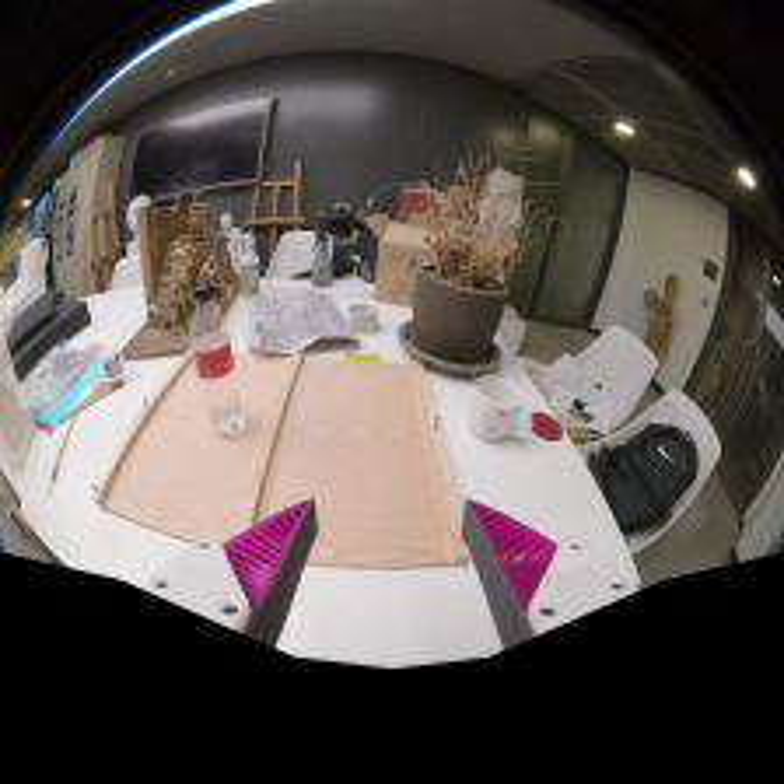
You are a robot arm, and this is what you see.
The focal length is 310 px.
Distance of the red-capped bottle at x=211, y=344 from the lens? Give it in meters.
0.347 meters.
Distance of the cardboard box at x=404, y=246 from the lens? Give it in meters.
0.880 meters.
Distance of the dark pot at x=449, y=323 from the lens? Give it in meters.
0.636 meters.
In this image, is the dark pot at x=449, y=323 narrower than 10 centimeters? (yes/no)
No.
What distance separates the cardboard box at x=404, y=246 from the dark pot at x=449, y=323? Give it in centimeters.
40.0 centimeters.
